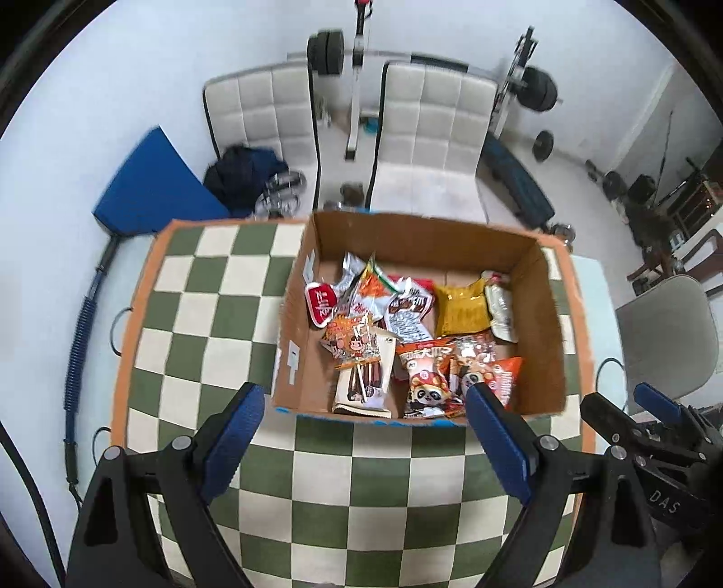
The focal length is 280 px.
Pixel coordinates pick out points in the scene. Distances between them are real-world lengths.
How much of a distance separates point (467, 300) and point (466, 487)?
267mm

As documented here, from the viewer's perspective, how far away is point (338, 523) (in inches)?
11.32

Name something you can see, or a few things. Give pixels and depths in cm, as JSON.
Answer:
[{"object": "yellow packet", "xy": [459, 305], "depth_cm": 37.1}, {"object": "red packet", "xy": [322, 304], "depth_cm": 37.2}, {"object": "blue bench", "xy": [515, 181], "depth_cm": 133.6}, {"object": "white pouch", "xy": [502, 308], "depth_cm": 39.3}, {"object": "open cardboard box", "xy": [307, 362], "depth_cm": 36.7}, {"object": "orange panda bag", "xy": [425, 376], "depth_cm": 32.2}]

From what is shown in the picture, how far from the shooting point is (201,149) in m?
0.74

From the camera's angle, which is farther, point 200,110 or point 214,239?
point 200,110

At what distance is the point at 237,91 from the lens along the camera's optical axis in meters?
0.65

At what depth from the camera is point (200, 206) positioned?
683mm

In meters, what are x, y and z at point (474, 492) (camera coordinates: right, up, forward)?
(0.157, -0.261, 0.305)

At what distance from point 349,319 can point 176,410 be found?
30.7 centimetres

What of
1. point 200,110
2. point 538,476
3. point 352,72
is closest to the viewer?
point 538,476

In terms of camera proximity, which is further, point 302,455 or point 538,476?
point 302,455

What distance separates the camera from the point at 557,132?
5.091 feet

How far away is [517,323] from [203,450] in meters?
0.43

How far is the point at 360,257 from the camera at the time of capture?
42.2 centimetres

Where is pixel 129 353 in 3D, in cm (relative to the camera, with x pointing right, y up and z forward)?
(-42.0, -8.2, 36.3)

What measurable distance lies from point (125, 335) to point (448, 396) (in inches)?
21.79

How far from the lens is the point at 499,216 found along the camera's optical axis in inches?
56.04

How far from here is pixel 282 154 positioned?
893 mm
